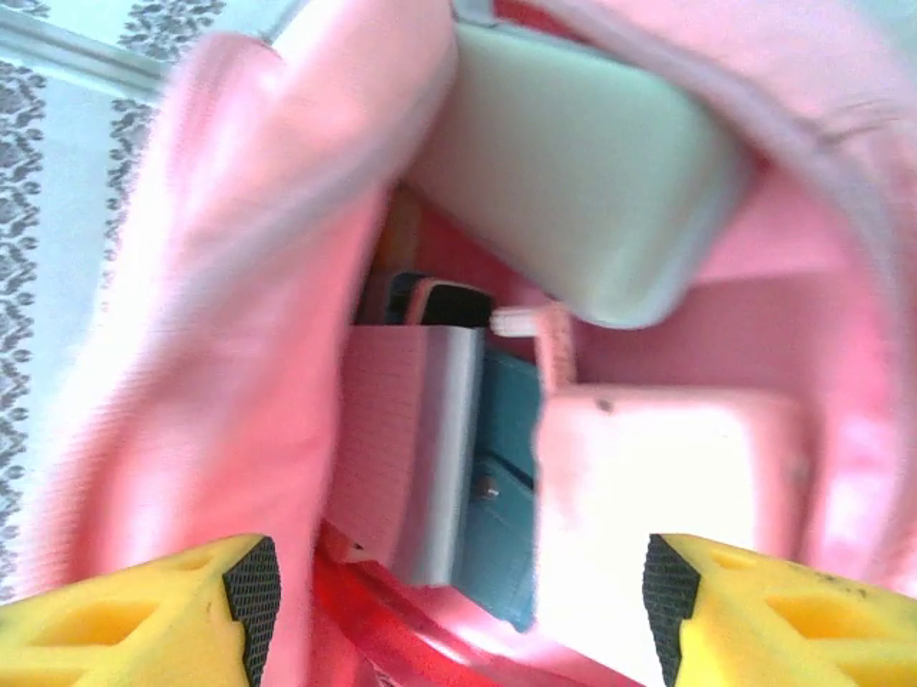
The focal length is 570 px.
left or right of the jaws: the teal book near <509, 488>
right
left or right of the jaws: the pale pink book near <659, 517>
right
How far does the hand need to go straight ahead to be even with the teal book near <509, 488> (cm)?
10.3 centimetres
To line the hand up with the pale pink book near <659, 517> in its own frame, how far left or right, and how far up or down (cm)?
right 5.2 centimetres, down 3.1 centimetres
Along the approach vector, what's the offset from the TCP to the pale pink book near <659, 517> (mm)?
45 millimetres
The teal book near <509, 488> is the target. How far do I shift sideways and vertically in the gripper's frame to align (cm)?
right 1.9 centimetres, down 7.0 centimetres
